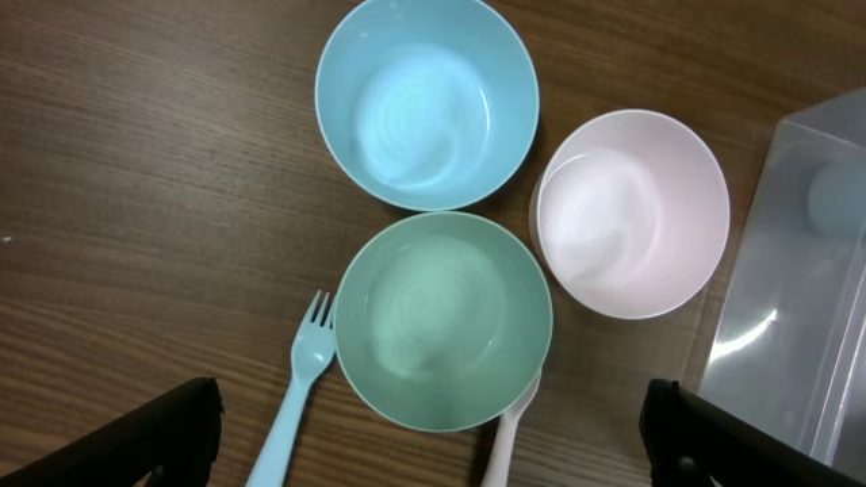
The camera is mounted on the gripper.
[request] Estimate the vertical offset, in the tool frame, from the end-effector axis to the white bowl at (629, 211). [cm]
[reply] 3.8 centimeters down.
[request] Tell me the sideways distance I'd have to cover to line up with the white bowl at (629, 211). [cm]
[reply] 13.2 centimeters to the right.
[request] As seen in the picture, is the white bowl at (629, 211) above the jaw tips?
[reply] Yes.
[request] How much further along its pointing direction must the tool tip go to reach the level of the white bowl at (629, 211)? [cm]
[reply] 20.4 centimeters.
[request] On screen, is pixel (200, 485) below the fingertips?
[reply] Yes.
